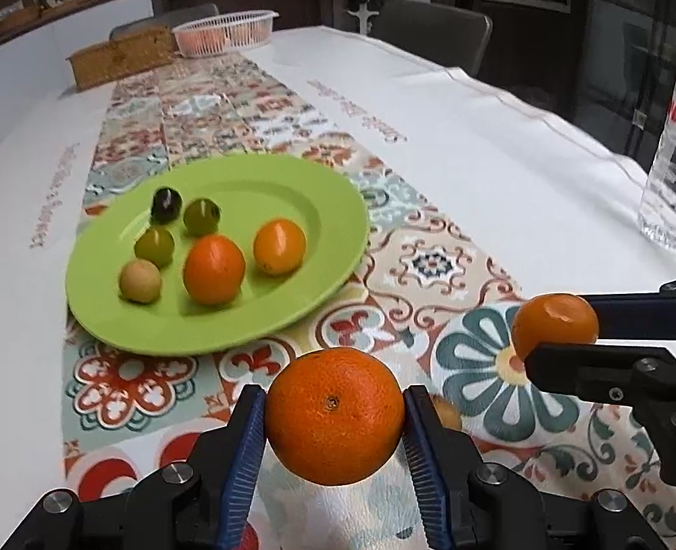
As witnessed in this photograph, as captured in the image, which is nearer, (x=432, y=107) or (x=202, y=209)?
(x=202, y=209)

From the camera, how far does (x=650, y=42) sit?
0.989m

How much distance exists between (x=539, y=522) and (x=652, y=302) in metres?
0.114

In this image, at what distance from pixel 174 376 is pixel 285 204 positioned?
0.164 metres

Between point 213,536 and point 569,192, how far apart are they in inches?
15.60

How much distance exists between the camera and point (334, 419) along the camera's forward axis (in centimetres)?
10.0

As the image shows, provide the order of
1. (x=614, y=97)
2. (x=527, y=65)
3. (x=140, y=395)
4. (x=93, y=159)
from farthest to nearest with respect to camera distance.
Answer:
(x=527, y=65) > (x=614, y=97) > (x=93, y=159) > (x=140, y=395)

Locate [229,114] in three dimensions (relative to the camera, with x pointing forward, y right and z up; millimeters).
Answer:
(513, -143, 215)

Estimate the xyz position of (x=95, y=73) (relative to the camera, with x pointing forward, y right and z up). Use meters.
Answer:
(0.784, -0.575, 0.488)

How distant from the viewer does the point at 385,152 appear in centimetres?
40.3

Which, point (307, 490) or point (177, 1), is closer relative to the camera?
point (307, 490)

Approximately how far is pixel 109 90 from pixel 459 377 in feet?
2.961

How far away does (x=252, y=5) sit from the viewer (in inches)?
78.59

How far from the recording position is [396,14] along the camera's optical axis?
81.0cm

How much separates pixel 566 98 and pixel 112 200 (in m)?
1.530

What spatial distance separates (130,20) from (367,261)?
73.64 inches

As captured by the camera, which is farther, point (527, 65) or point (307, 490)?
point (527, 65)

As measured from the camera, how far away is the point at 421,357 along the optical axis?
8.61 inches

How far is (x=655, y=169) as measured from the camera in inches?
10.78

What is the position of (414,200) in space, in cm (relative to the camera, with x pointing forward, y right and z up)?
(33.4, 6.3, 6.1)

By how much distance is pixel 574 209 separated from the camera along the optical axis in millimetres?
326

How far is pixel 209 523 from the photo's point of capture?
65 millimetres

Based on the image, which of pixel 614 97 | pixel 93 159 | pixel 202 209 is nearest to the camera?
pixel 202 209
